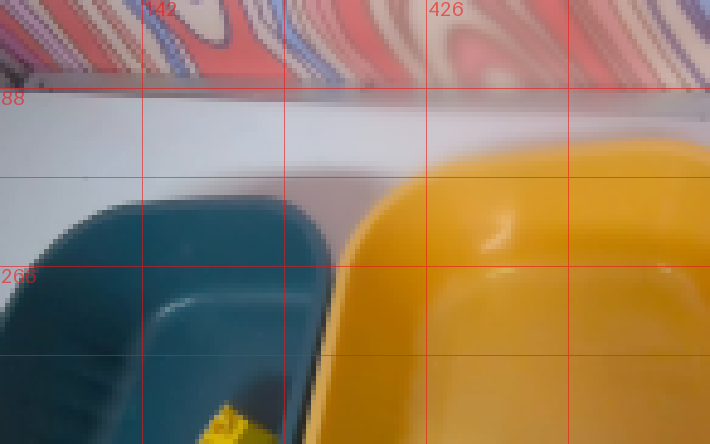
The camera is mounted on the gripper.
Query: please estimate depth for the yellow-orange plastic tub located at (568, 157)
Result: approximately 200 mm
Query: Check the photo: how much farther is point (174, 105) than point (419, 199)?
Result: approximately 230 mm
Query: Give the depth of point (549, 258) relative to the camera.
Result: approximately 237 mm
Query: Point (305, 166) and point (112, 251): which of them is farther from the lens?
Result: point (305, 166)
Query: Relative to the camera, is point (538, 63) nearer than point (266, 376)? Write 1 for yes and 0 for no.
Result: 0
